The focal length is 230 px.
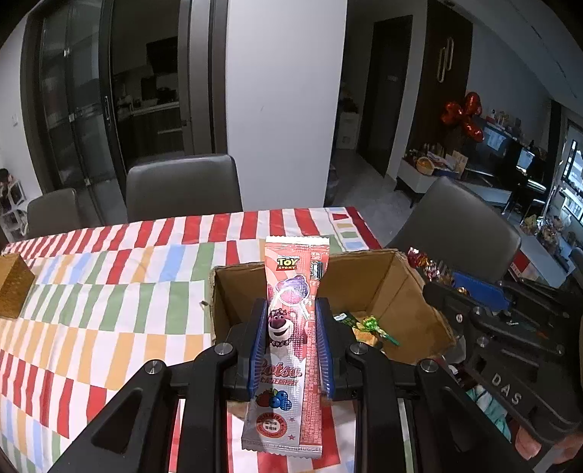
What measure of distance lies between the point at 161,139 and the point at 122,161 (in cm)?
192.0

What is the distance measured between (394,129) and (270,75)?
6.373 feet

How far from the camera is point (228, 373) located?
0.067 meters

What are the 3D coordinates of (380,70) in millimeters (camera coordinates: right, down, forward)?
(1173, -2217, 2378)

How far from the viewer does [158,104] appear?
2532 millimetres

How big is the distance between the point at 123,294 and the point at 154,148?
3.212 meters

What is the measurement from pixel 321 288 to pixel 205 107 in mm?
1265

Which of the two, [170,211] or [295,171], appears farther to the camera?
[295,171]

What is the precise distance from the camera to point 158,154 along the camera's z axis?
283.6 centimetres

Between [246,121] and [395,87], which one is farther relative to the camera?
[395,87]

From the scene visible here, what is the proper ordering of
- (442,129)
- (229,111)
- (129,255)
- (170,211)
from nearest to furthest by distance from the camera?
(129,255), (170,211), (229,111), (442,129)

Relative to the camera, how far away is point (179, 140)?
9.197ft

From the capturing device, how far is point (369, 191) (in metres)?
2.349

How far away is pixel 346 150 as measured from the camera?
10.962ft

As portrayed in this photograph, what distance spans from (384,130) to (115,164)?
9.303 feet

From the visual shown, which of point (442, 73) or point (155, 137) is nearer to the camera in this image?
point (442, 73)

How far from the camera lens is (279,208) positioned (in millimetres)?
1515

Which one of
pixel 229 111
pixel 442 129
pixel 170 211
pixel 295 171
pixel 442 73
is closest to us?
pixel 170 211

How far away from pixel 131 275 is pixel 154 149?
3.175 m

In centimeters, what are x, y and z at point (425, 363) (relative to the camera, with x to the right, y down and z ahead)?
(4.7, 4.4, 6.3)

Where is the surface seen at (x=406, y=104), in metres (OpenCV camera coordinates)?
(1.216, -1.413, 1.976)

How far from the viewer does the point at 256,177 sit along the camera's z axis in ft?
4.420

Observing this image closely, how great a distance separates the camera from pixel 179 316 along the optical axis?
349 mm
